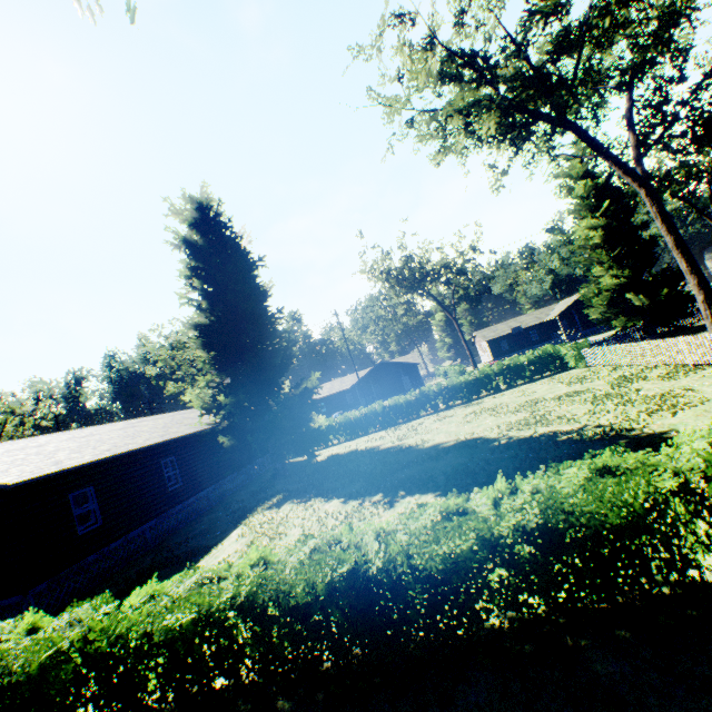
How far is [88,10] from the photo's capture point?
5.57 metres

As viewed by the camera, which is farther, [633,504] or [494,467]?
[494,467]

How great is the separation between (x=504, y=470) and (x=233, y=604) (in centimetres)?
869

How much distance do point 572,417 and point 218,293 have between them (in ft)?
66.9

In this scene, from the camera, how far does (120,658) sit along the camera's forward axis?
5.62 metres

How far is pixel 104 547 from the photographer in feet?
46.4

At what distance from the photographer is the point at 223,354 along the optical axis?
21.7 m

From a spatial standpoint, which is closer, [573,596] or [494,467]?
[573,596]

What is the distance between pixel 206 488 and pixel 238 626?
1775 centimetres

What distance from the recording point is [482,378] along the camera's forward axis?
1127 inches

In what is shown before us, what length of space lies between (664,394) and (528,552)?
1260cm

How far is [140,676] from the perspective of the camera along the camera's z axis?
5.01m

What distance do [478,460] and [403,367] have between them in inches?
1651

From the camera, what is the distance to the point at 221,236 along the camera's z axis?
2303 cm

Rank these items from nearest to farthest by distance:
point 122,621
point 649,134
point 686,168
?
point 122,621 → point 649,134 → point 686,168

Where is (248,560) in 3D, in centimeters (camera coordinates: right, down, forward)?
(-174, 331, 577)

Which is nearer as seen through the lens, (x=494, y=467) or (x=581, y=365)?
(x=494, y=467)

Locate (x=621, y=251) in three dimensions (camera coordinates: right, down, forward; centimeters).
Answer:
(2036, -798, 2731)

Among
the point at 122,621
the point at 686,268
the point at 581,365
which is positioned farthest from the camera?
the point at 581,365

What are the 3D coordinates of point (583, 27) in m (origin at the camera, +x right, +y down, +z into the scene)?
(8.82, -12.74, 13.80)

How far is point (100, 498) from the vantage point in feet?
48.2

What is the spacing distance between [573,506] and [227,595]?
4.75 meters

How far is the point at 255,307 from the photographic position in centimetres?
2331
